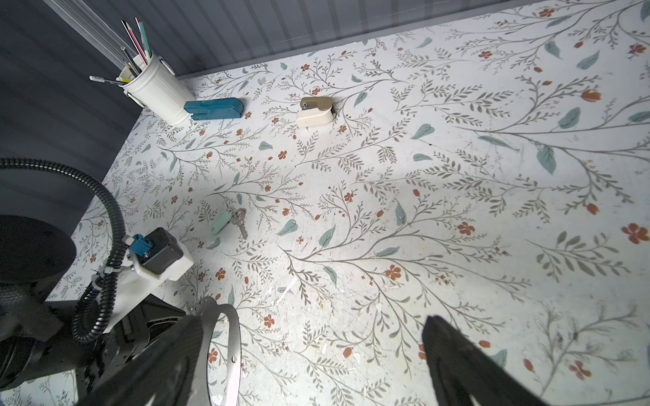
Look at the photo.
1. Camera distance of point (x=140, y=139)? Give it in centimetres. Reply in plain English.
Relative to the camera, point (x=140, y=139) sits at a depth of 58.3 cm.
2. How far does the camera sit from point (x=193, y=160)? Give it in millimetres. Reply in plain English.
From the viewpoint of this photo, point (x=193, y=160) is 472 mm away.
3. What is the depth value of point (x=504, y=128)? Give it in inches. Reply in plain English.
Point (x=504, y=128) lies at roughly 10.9 in from the camera.
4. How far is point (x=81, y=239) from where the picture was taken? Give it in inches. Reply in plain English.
In camera coordinates, point (x=81, y=239) has a depth of 19.8 in.
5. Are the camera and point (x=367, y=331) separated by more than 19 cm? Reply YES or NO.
YES
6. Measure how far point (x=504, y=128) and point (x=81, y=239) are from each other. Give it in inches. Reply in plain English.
A string stretched from point (x=504, y=128) to point (x=81, y=239) would measure 31.4 in.
